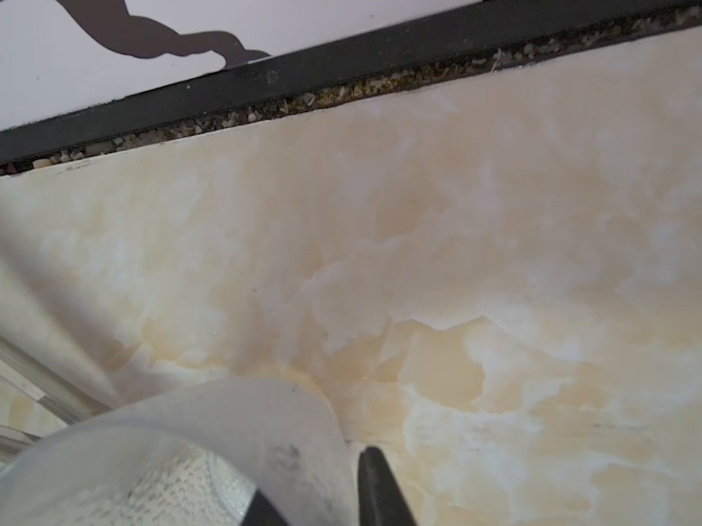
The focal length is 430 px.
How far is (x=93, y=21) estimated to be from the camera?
18.7 centimetres

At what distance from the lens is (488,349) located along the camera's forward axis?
0.516ft

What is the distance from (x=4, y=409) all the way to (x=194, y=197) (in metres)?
0.137

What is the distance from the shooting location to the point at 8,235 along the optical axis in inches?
8.77

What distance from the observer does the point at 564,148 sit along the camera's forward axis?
6.23 inches

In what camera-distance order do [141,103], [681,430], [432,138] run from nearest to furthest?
[681,430] → [432,138] → [141,103]

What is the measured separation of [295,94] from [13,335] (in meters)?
0.179

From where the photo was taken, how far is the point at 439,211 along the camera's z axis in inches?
6.56

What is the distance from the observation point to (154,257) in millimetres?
199

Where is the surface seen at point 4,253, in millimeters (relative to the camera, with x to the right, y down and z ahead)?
(-186, -5, 222)

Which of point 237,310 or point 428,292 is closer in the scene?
point 428,292

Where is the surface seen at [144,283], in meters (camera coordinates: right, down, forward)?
(-0.097, 0.008, 0.199)

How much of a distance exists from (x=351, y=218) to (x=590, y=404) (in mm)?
101

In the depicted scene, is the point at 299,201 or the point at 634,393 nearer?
the point at 634,393

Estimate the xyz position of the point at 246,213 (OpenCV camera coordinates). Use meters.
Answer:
(-0.047, -0.021, 0.189)

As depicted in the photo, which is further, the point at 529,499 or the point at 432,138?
the point at 432,138

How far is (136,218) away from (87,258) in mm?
32

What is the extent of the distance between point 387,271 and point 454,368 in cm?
4.1

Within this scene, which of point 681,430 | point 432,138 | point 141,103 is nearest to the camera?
point 681,430

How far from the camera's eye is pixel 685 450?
0.462ft

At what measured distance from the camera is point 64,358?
0.202m

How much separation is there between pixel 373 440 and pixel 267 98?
0.146 metres

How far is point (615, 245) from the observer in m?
0.151
